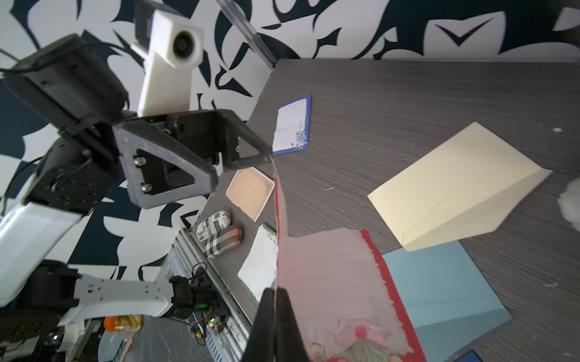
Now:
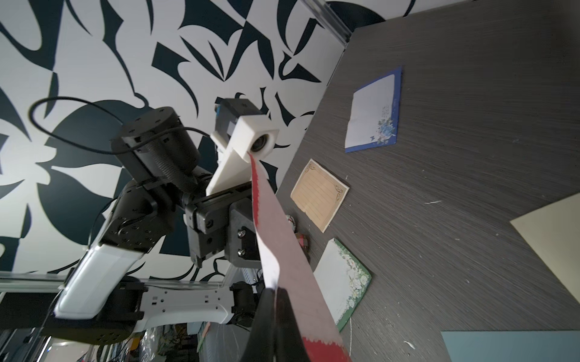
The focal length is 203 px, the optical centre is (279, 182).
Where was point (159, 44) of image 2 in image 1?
[86, 32]
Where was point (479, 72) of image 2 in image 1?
[353, 105]
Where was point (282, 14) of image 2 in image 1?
[219, 33]
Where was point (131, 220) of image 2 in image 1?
moved
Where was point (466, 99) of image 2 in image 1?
[347, 121]
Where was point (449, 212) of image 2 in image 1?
[338, 194]
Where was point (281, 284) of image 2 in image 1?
moved
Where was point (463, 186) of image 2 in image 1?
[346, 176]
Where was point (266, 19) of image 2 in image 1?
[204, 34]
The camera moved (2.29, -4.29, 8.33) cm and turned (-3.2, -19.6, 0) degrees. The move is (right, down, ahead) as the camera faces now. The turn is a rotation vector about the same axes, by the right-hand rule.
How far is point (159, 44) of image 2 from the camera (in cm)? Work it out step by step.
In image 1: (86, 32)
Lens distortion: small, but non-square pixels can throw off triangulation
Depth ≈ 49.5 cm
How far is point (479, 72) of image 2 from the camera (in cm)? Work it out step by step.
In image 1: (353, 105)
Lens distortion: small, but non-square pixels can throw off triangulation
Depth ≈ 33.1 cm
